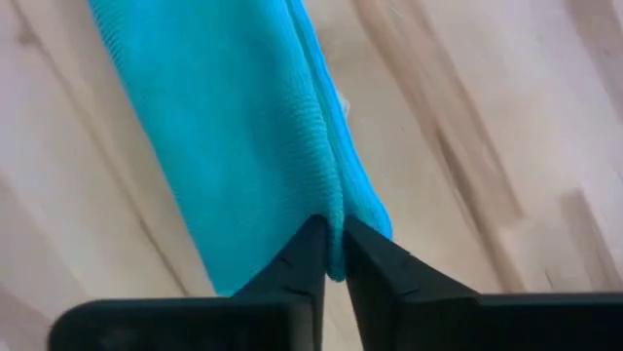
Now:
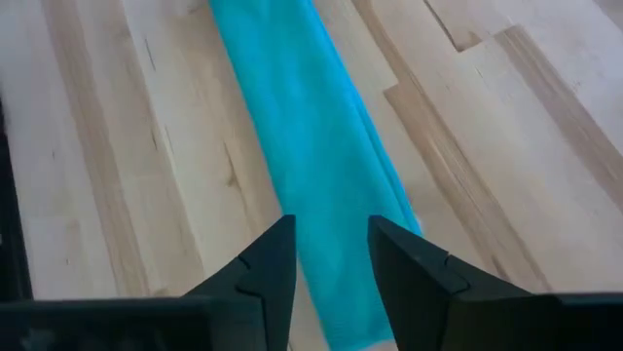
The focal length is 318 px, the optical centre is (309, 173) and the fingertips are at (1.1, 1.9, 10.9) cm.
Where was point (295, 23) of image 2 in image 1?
out of view
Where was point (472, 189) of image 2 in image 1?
[411, 29]
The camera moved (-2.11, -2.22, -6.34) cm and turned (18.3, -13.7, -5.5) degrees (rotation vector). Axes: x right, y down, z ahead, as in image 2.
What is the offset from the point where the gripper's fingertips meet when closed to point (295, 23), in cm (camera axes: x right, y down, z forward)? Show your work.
Same point in image 1: out of view, so can't triangulate
Depth by eye ~ 23.6 cm
Right of the camera = (x - centre x) * depth / focal length = (295 - 309) * 23.6 / 318 = -1.0 cm
Down from the camera = (y - centre y) * depth / focal length = (23 - 173) * 23.6 / 318 = -11.1 cm
Offset = (right, down, depth) - fingertips = (-1.0, -11.1, 23.6) - (1.1, 1.9, 10.9) = (-2.1, -13.0, 12.7) cm
Would the fingertips close on that exact spot? no
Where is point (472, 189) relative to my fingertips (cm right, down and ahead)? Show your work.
Same point in image 1: (411, 29)
Lens distortion: small
Without the rotation = (411, 29) rotated by (-18.3, 13.7, 5.5) degrees = (500, 144)
Disparity in y = 144 - 189 = -45 px
Pixels from centre = 144 - 173 = -29 px
Depth = (focal length * move down - pixels from centre * move ahead) / disparity = (318 * (-2.22) - (-29) * (-6.34)) / (-45) = (-705.96 - 183.86) / (-45) = -889.82 / (-45) = 19.8 cm
Right of the camera = (x - centre x) * depth / focal length = (472 - 309) * 19.8 / 318 = 10.1 cm
Down from the camera = (y - centre y) * depth / focal length = (189 - 173) * 19.8 / 318 = 1.0 cm
Offset = (right, down, depth) - fingertips = (10.1, 1.0, 19.8) - (1.1, 1.9, 10.9) = (9.0, -0.9, 8.9) cm
Would the fingertips close on that exact spot? no
